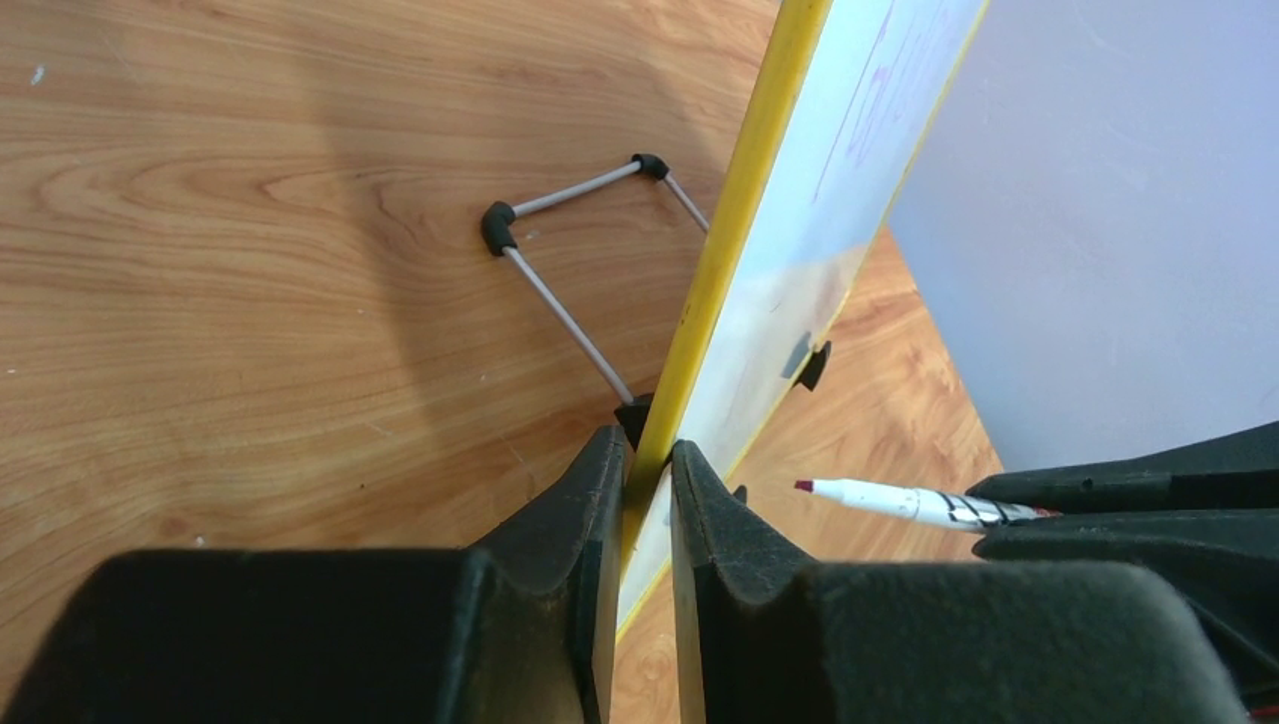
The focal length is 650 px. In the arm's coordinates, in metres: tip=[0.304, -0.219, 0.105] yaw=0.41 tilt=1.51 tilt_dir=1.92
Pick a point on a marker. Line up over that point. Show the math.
Marker: at (970, 513)
Going straight down, the gripper lands at: (648, 449)
Offset right in the image: about 0.091 m
Offset up in the image: about 0.002 m
Image right, in the arm's axes = (cos(yaw), sin(yaw)) = (cos(0.41), sin(0.41)) = (0.917, 0.399)
Image up, in the arm's axes = (-sin(yaw), cos(yaw)) = (-0.399, 0.917)
Move = offset right * image right + offset up * image up = 0.091 * (0.917, 0.399) + 0.002 * (-0.399, 0.917) = (0.083, 0.038) m
New position = tip + move = (0.304, -0.219) + (0.083, 0.038) = (0.387, -0.181) m
Length of the move = sqrt(0.083^2 + 0.038^2) = 0.091 m
Already lined up (within 0.02 m)? 0.091 >= 0.02, so no
